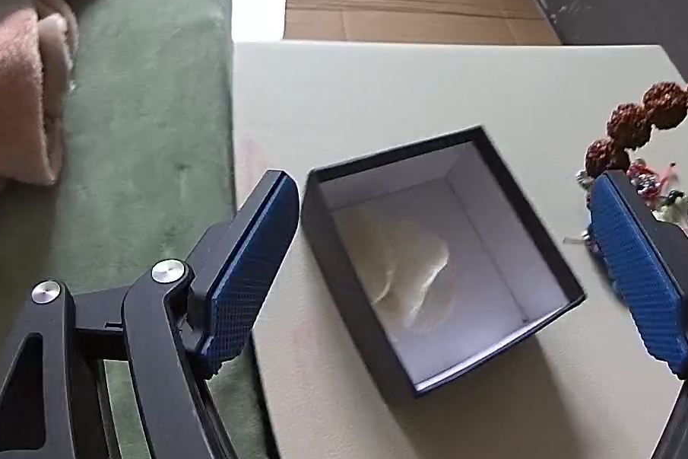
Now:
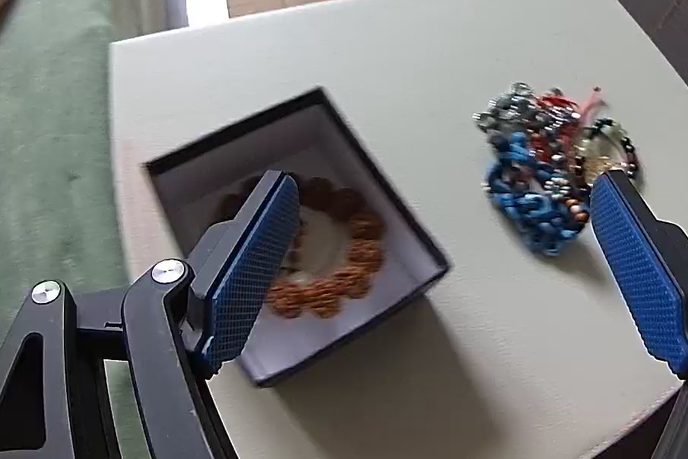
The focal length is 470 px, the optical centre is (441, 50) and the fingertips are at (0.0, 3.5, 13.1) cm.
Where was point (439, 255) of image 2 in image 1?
[575, 286]
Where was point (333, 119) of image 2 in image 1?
[486, 157]
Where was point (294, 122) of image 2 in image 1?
[439, 156]
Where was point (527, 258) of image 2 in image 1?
[613, 302]
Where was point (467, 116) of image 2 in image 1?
[571, 172]
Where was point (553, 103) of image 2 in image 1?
[640, 170]
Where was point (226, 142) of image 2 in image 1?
[378, 166]
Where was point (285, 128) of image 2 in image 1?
[428, 160]
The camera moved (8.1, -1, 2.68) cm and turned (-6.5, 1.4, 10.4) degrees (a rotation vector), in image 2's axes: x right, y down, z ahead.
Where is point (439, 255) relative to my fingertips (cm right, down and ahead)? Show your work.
In image 1: (575, 286)
Lens distortion: too large to triangulate
Depth by eye ≈ 19.6 cm
Right of the camera ≈ -0.1 cm
Down from the camera ≈ 9.1 cm
From the fingertips = (right, down, depth) - fingertips = (-0.1, 9.1, 19.6) - (0.0, 3.5, 13.1) = (-0.1, 5.6, 6.5) cm
Between the fingers? no
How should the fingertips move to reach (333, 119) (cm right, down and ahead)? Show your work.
In image 1: (486, 157)
Lens distortion: small
With the camera's turn undone = (486, 157) rotated by (6.5, -1.4, -10.4) degrees = (487, 94)
Parallax in x = 487 - 333 = 154 px
Pixels from centre = 487 - 441 = 46 px
Depth = (focal length * move right - pixels from centre * move ahead) / parallax = (470 * 8.1 - 46 * 2.68) / 154 = (3807 - 123.28) / 154 = 3683.72 / 154 = 23.9 cm
Right of the camera ≈ -5.7 cm
Down from the camera ≈ 3.6 cm
From the fingertips = (right, down, depth) - fingertips = (-5.7, 3.6, 23.9) - (0.0, 3.5, 13.1) = (-5.7, 0.1, 10.8) cm
Between the fingers? no
